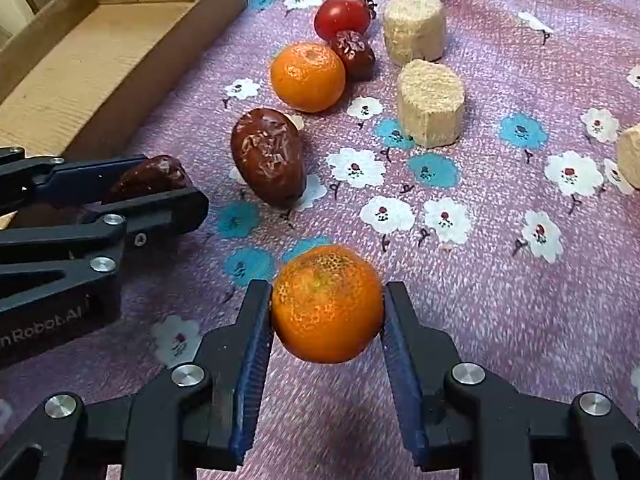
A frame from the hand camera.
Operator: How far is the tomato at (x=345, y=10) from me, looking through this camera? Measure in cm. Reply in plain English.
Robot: From where the picture was taken, the tomato at (x=345, y=10) is about 23.0 cm away.
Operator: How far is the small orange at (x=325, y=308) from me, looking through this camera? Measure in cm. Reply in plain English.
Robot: From where the picture was taken, the small orange at (x=325, y=308) is about 10.4 cm away.
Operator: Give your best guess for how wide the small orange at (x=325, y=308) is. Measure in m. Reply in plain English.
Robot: The width across the small orange at (x=325, y=308) works out to 0.029 m.
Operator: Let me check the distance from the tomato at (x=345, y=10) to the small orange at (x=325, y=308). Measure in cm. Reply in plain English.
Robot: The straight-line distance between the tomato at (x=345, y=10) and the small orange at (x=325, y=308) is 17.9 cm.
